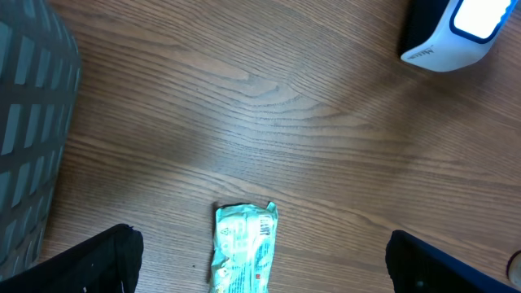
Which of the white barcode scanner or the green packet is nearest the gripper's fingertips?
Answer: green packet
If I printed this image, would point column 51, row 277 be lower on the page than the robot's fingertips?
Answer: yes
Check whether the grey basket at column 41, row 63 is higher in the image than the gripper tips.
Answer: yes
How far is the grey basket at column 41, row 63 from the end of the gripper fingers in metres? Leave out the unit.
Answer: 0.165
